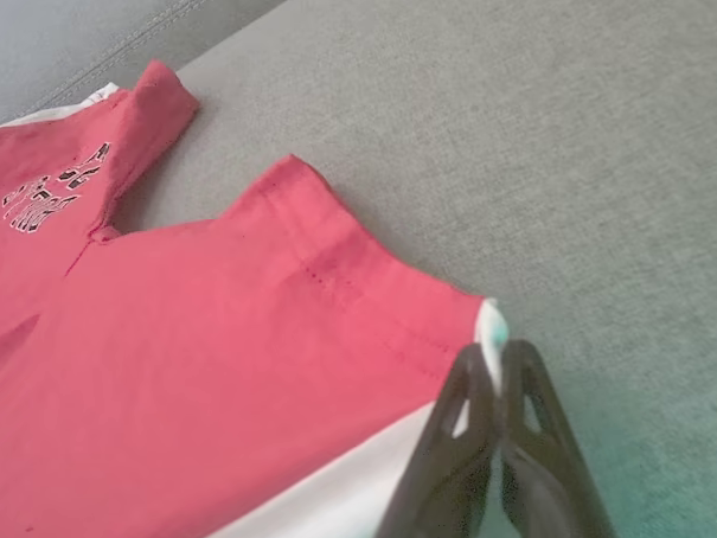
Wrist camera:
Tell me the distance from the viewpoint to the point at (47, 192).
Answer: Its depth is about 0.311 m.
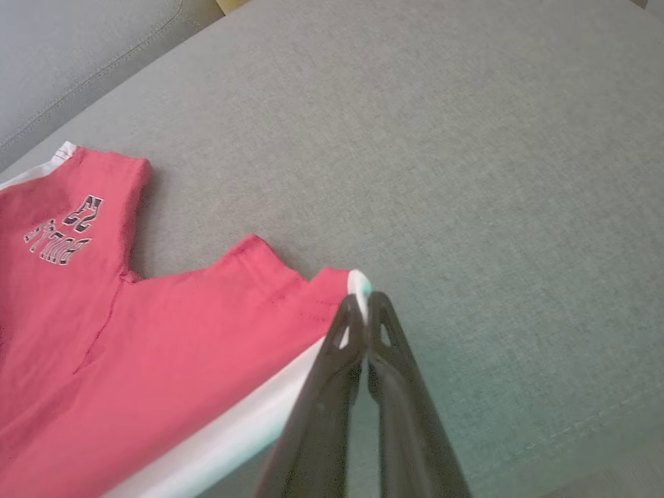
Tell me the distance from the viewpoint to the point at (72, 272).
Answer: Its depth is about 0.256 m.
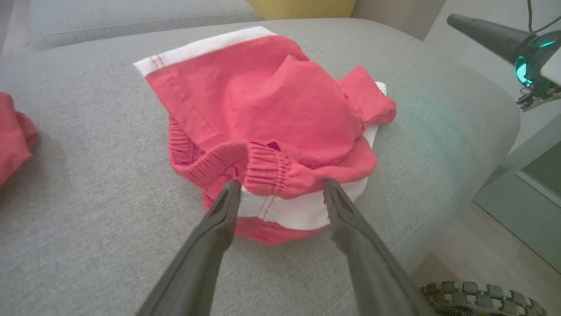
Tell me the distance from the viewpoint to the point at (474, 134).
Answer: Its depth is about 0.313 m.
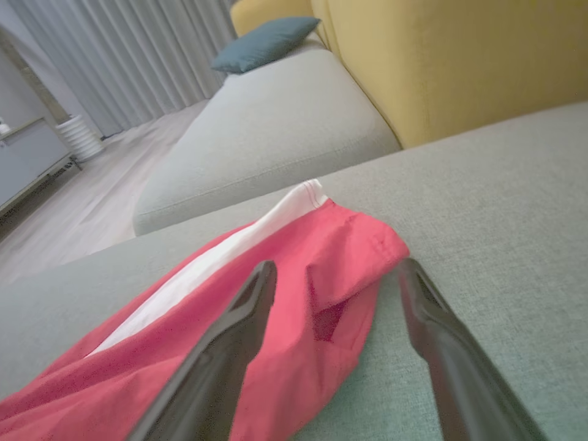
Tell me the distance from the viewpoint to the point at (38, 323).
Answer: Its depth is about 0.346 m.
